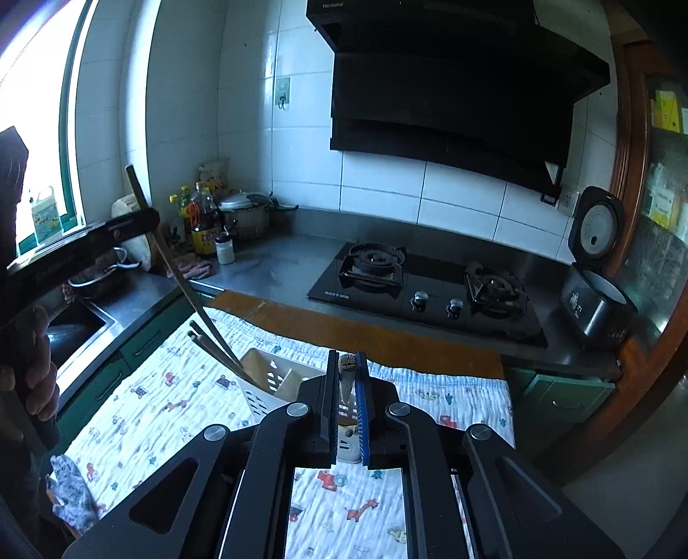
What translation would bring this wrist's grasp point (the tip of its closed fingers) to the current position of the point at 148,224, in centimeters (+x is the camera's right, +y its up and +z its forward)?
(-13.9, 8.5, 1.9)

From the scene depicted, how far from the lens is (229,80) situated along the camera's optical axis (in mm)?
867

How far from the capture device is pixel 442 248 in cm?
100.8

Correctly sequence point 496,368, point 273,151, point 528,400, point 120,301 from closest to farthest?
point 496,368, point 528,400, point 120,301, point 273,151

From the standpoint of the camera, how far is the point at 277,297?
746 mm

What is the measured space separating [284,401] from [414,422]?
0.26 m

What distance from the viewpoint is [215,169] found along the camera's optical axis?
105.0 cm

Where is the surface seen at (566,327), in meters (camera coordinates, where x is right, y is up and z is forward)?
(0.784, -0.120, 0.675)

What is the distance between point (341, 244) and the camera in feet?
3.53

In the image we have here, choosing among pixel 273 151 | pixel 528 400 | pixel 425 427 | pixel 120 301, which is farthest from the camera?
pixel 273 151

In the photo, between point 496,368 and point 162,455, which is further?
point 496,368

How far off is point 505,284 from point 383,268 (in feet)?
1.42

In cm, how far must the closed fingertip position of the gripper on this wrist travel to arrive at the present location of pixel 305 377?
25.1

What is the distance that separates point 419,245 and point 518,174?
0.50 metres

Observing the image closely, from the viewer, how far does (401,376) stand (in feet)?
1.66

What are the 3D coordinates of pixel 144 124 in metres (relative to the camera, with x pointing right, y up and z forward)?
(-0.750, 0.637, 0.635)

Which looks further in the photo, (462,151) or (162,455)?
(462,151)

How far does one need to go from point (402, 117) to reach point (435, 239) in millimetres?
491

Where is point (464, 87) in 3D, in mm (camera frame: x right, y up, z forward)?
(402, 679, 606)

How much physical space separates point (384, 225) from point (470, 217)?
356mm

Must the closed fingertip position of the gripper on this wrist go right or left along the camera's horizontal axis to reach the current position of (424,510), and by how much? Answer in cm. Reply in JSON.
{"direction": "right", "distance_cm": 1.7}

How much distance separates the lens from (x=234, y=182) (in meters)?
1.15

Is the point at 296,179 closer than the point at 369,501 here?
No

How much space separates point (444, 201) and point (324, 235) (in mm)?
529

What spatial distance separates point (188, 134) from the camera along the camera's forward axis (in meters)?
0.86

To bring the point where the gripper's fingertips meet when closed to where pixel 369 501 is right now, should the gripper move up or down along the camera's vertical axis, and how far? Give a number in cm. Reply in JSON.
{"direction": "down", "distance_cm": 26.6}

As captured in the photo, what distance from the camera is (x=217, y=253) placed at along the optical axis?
0.88 meters
